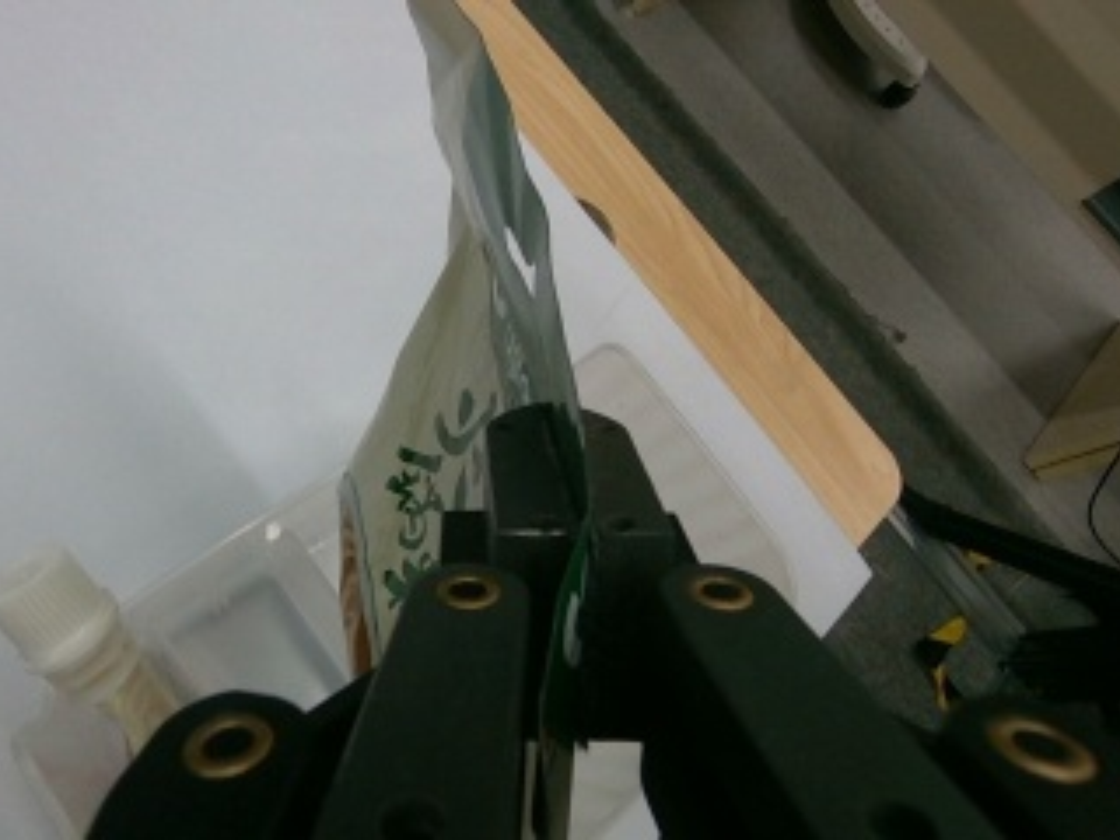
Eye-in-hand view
The ribbed white cap: how wide? Looks like 2.2 cm.
